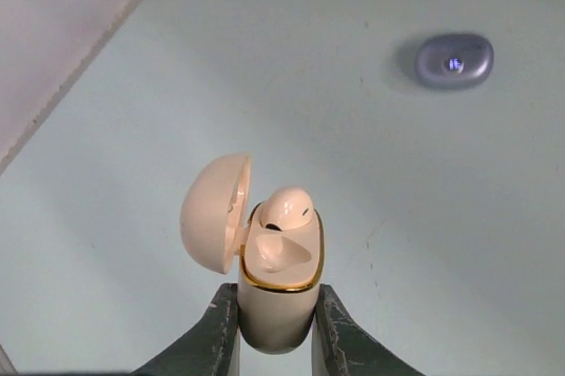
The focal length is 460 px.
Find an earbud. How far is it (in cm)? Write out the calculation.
Location: (289, 211)
Edge pixels: (264, 208), (313, 208)
Span in pixels = 313 - 264 = 49 px
True span: about 1.4 cm
Distance = focal length * true span / span in pixels = 460 * 1.4 / 49 = 13.1 cm
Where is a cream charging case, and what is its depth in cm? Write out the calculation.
Location: (279, 256)
Edge pixels: (208, 164), (310, 321)
Span in pixels = sqrt((310 - 208)^2 + (321 - 164)^2) = 187 px
True span: about 5.0 cm
Distance = focal length * true span / span in pixels = 460 * 5.0 / 187 = 12.3 cm
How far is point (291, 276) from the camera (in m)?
0.117
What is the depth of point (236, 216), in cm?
11.9
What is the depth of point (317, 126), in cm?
43.6
